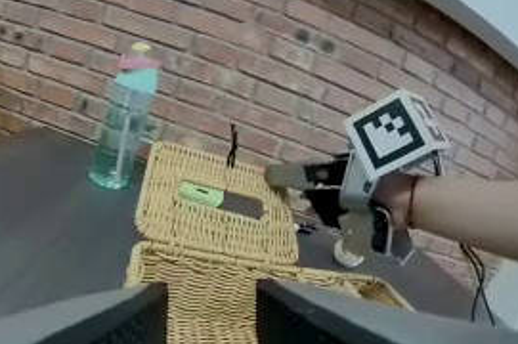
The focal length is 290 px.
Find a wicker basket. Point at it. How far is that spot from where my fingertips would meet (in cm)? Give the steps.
Where the fingertips would meet: pixel (239, 273), depth ≈ 11.0 cm
Wicker basket: pixel (272, 245), depth ≈ 30.3 cm
Ahead = object depth − fingertip depth = 30.3 − 11.0 = 19.3 cm
Right of the fingertips ≈ 4.9 cm
Down from the fingertips ≈ 6.1 cm
Straight-line distance = √(ahead² + right² + down²) = √(19.3² + 4.9² + 6.1²) = 20.8 cm
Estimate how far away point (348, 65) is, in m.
0.719
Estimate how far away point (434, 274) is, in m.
0.635
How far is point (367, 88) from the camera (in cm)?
73.0
